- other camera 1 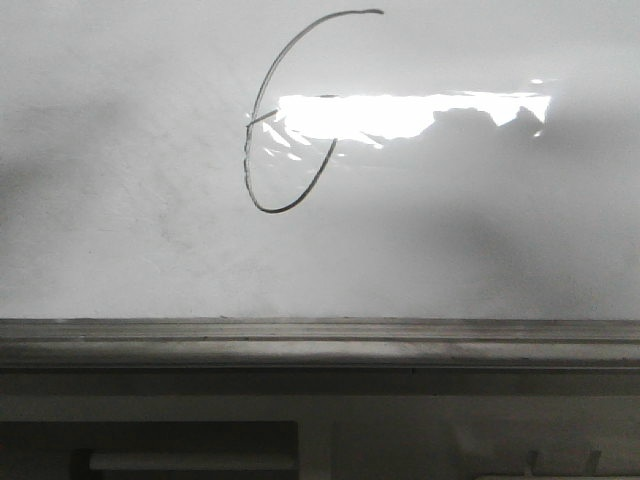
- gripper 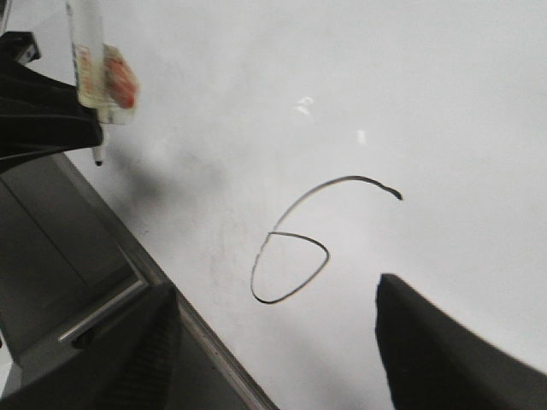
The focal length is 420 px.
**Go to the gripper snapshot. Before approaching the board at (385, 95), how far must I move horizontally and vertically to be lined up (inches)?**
Right: 2.7 inches, then up: 1.5 inches

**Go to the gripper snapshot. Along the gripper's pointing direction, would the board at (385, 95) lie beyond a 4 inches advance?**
Yes

